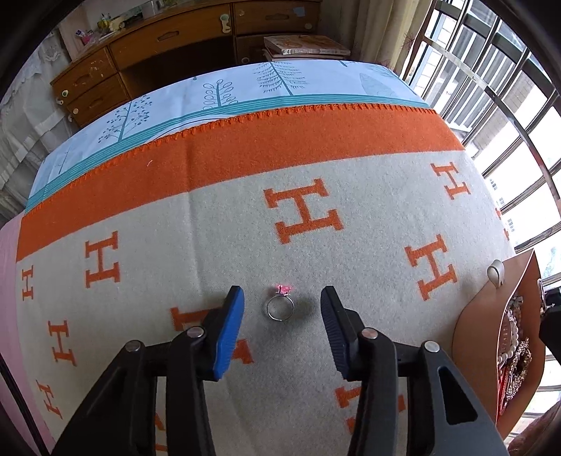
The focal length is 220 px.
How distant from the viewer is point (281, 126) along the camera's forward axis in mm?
183

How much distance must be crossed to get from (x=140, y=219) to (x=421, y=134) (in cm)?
30.3

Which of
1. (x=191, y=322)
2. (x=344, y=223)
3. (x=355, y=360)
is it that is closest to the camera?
(x=355, y=360)

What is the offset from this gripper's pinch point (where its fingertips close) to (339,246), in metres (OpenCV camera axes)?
(0.042, -0.029, 0.014)

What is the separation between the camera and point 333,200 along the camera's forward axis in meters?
0.156

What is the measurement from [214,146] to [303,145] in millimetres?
79

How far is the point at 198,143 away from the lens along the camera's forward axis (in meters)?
0.175

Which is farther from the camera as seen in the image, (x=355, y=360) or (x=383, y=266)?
(x=383, y=266)

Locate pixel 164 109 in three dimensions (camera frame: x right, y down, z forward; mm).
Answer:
(-139, -154, 199)

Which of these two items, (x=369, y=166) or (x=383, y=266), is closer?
(x=383, y=266)

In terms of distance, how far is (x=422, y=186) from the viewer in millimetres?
166

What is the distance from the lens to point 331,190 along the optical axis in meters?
0.160

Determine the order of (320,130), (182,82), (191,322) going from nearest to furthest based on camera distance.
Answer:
(191,322)
(320,130)
(182,82)

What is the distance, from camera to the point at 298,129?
18.2cm

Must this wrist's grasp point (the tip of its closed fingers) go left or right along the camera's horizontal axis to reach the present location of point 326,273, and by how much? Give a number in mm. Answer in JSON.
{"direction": "right", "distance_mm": 31}

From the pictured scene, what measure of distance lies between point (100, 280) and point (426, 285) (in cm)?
26.1

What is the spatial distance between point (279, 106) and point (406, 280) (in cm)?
20.2

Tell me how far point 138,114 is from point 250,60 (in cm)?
74.3

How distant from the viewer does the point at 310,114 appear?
7.51 inches

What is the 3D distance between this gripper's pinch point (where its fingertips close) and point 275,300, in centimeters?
0.5

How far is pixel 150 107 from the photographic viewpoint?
0.673 feet

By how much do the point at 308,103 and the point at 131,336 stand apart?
0.269 meters

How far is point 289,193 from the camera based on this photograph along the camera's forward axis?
0.518ft

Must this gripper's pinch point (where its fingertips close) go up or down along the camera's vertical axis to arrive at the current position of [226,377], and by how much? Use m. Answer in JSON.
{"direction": "down", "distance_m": 0.054}

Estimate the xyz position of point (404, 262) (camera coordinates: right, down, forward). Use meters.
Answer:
(0.093, 0.019, 0.141)

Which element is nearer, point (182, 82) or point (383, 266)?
point (383, 266)

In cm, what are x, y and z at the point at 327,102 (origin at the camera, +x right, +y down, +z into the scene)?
(5.3, -15.1, 20.1)
